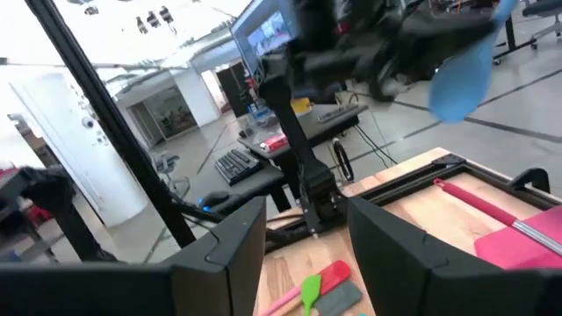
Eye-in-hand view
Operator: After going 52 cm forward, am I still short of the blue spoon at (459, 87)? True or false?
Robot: false
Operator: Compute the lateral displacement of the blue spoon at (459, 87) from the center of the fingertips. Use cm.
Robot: 18.5 cm right
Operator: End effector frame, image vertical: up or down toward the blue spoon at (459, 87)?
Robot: up
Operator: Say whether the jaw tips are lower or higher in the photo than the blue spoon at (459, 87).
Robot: lower
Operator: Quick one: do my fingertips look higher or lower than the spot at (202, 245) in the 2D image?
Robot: higher
